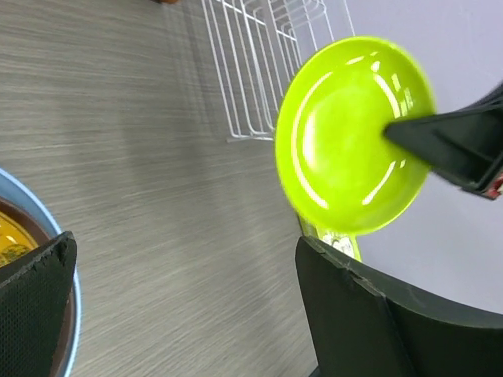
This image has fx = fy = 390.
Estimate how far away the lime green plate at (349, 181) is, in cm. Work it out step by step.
True size ~ 14.5 cm
Edge pixels: (344, 233), (362, 37)
Size in the image = sqrt((362 - 344)**2 + (233 - 37)**2) = 197 px
Depth = focal length * true size / size in the image = 390 * 14.5 / 197 = 28.7 cm
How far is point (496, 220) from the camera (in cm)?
67.9
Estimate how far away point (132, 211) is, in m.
0.36
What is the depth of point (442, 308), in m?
0.08
